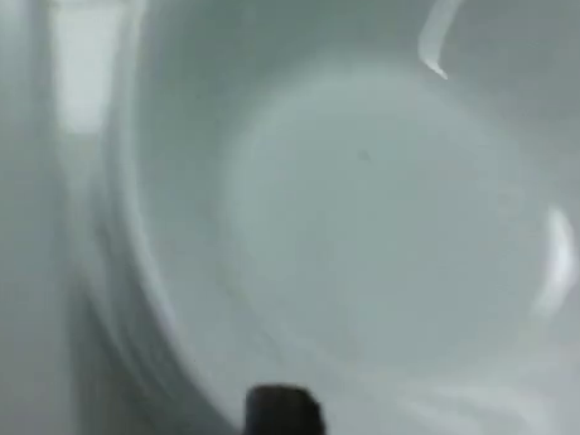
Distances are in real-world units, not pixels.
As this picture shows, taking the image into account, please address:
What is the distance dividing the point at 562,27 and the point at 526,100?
17 millimetres

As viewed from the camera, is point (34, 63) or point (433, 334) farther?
point (34, 63)

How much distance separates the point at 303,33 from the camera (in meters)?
0.246

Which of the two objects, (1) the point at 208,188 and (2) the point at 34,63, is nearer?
(1) the point at 208,188

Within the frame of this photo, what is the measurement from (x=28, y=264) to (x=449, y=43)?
128 millimetres

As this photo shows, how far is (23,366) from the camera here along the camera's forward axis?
29.9 cm

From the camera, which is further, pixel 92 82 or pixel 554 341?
pixel 92 82

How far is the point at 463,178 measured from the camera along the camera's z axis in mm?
249

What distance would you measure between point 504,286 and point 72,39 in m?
0.150

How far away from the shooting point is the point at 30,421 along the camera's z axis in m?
0.296

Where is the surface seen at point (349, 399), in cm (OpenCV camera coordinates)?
(1.1, 3.5, 22.5)

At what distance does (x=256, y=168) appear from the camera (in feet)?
0.790

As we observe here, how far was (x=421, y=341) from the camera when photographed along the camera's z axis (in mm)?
236

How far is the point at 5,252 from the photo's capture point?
0.305m

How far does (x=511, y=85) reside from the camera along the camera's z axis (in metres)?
0.253

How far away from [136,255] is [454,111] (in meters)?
0.081

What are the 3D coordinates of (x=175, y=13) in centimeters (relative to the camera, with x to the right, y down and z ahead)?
(-2.3, -4.1, 22.9)

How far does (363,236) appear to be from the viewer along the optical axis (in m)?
0.242

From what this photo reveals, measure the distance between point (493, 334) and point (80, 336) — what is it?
0.117m

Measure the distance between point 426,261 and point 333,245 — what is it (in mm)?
20

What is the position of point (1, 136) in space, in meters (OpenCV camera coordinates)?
(-0.080, -0.022, 0.313)
